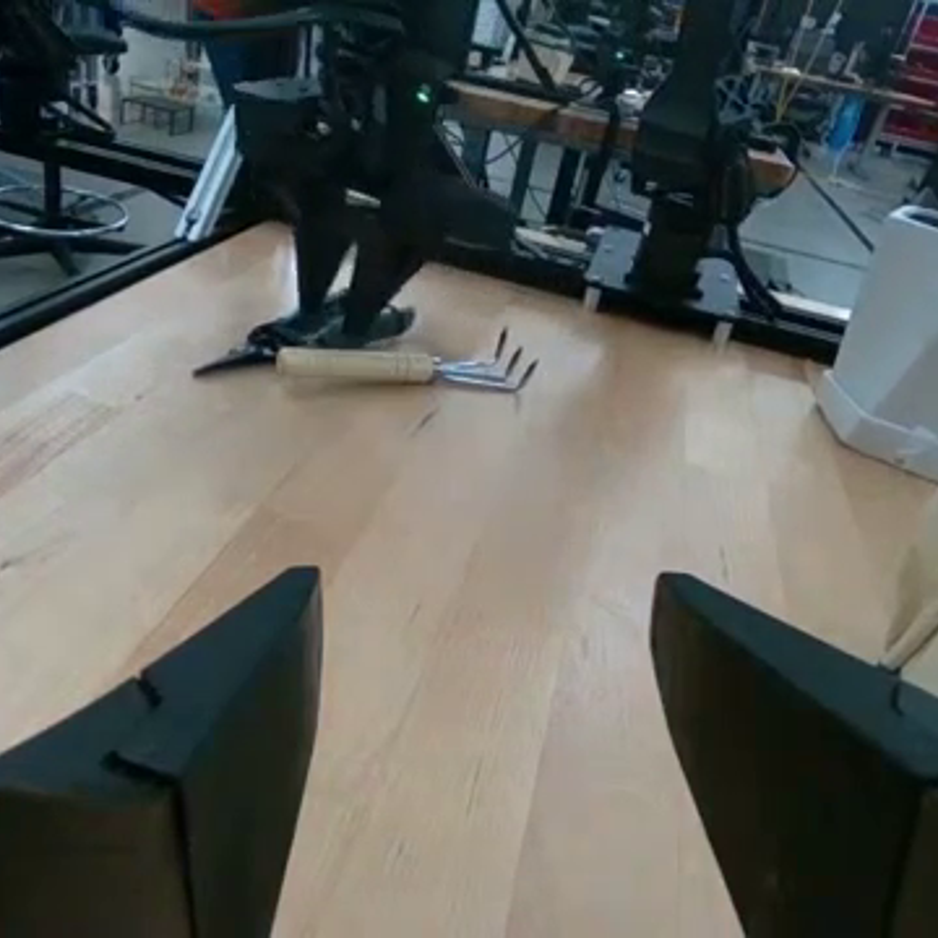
- How far left or right of the fingertips is the wooden handle?
- left 0.07 m
- please estimate depth for the wooden handle
- 0.47 m
